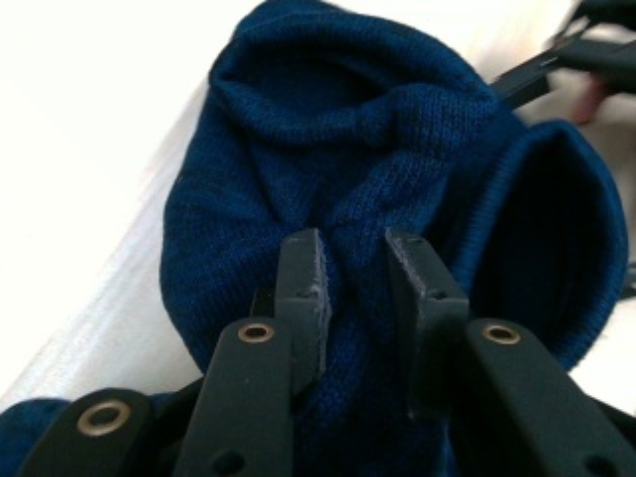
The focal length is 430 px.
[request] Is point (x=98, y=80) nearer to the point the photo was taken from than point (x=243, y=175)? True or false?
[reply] false
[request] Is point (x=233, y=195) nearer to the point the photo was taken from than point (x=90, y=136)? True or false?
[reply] true
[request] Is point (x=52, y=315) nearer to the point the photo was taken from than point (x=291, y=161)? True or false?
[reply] false
